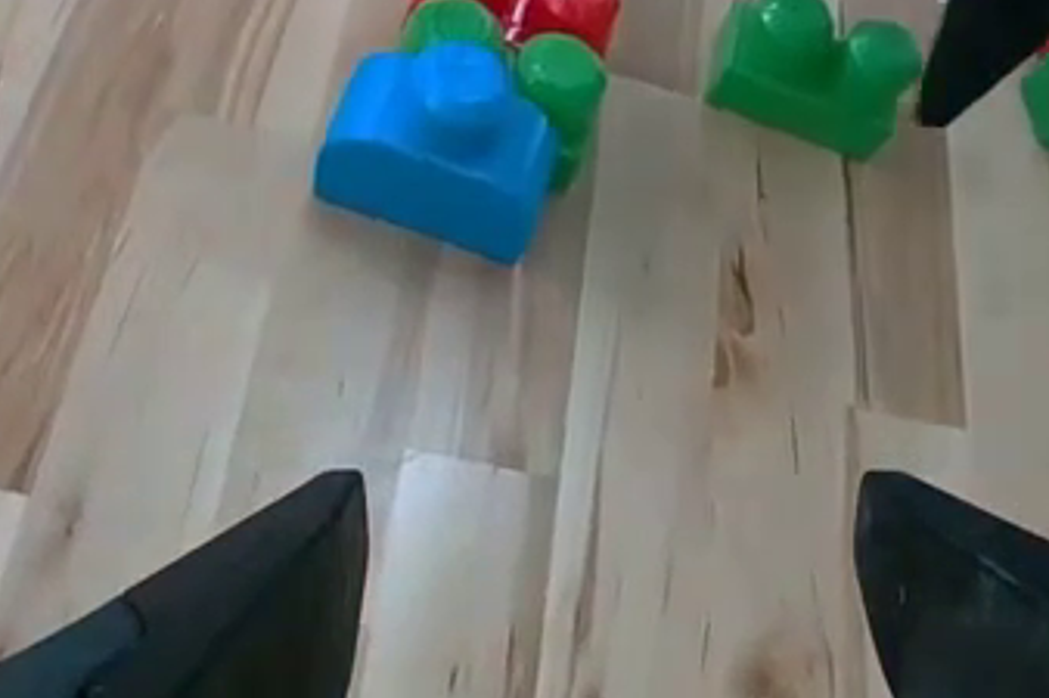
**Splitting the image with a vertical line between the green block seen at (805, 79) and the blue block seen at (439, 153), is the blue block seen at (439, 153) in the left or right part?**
left

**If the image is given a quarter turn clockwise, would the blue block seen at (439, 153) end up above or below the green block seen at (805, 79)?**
above

